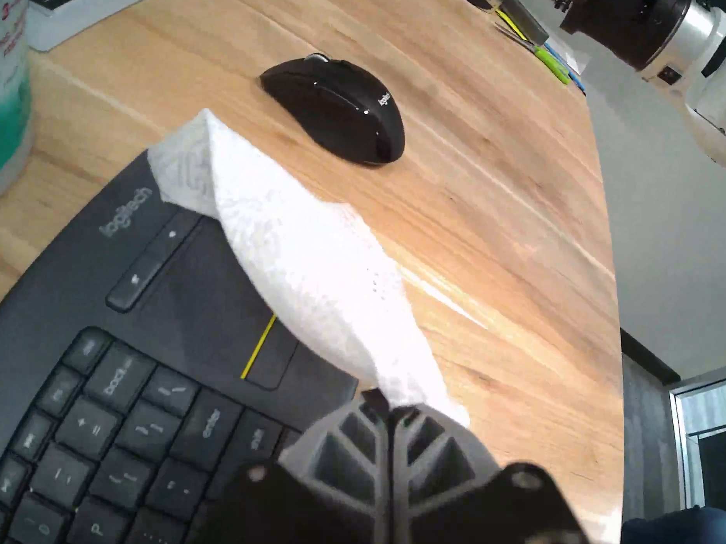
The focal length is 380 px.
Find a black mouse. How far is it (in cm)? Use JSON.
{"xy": [348, 111], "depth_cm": 23.2}
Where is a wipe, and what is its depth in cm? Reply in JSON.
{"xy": [310, 256], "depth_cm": 15.4}
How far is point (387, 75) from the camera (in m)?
0.336
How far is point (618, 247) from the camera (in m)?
1.377
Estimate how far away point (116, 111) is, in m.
0.179
